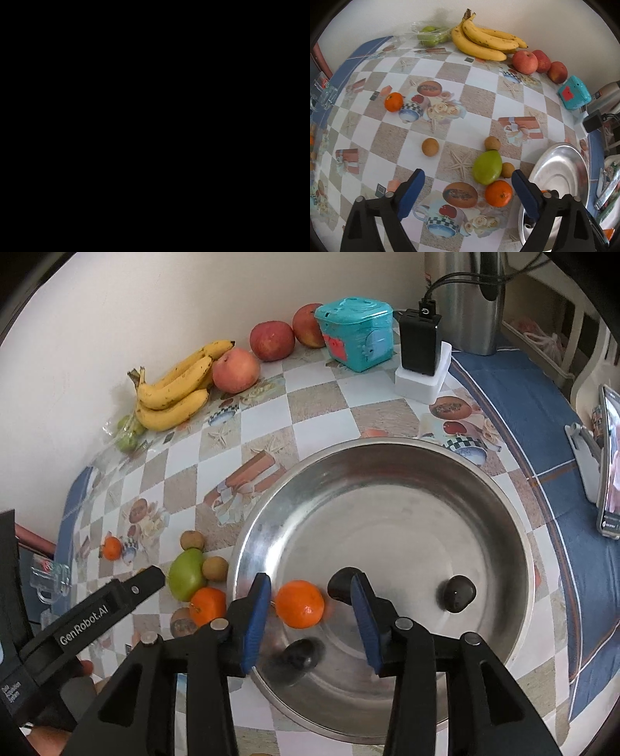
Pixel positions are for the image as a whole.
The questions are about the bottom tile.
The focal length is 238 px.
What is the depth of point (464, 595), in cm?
13.5
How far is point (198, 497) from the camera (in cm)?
26.2
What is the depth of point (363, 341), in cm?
21.7
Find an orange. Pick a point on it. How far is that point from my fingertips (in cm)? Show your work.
Where the fingertips would meet: pixel (310, 584), depth ≈ 12.9 cm
Orange: pixel (299, 604), depth ≈ 15.8 cm
Ahead = object depth − fingertip depth = 15.8 − 12.9 = 2.9 cm
Right of the fingertips ≈ -0.7 cm
Down from the fingertips ≈ 2.3 cm
Straight-line distance = √(ahead² + right² + down²) = √(2.9² + (-0.7)² + 2.3²) = 3.8 cm
